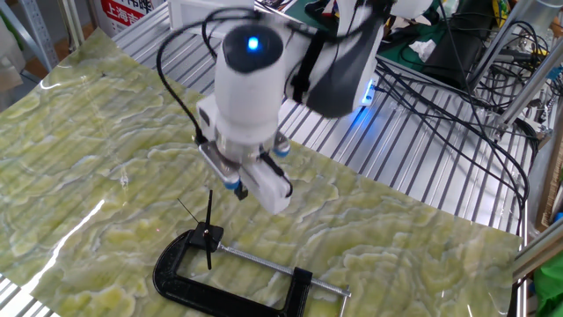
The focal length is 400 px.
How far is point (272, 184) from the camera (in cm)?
56.5
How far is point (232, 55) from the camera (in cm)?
44.6
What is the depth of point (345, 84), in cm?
49.7
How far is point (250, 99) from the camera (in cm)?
46.3
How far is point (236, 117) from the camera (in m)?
0.489
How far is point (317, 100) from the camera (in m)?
0.520
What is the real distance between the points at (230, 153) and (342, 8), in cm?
55.3
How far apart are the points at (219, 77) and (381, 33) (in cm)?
63.6
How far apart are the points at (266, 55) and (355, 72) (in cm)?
12.4
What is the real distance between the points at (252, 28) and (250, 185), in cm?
24.5
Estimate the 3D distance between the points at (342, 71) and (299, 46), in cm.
6.6
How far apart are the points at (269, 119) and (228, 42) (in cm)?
10.7
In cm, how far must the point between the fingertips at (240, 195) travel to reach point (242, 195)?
2.4
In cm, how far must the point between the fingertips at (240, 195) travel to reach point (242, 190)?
4.9
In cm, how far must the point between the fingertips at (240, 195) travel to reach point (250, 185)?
12.1
